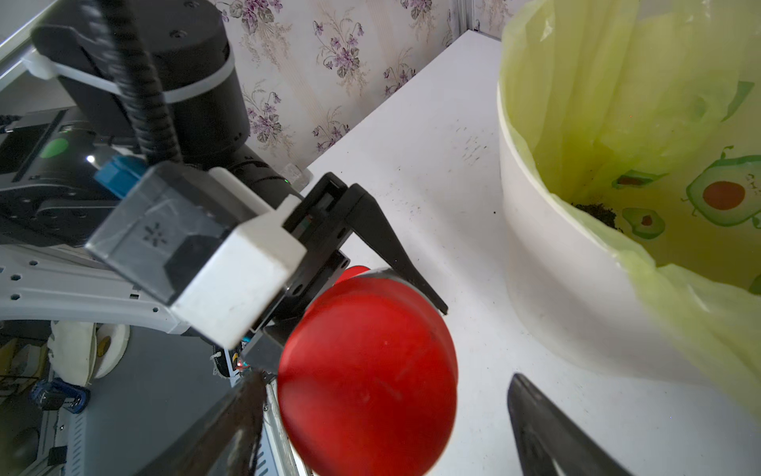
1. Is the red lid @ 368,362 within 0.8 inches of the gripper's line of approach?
Yes
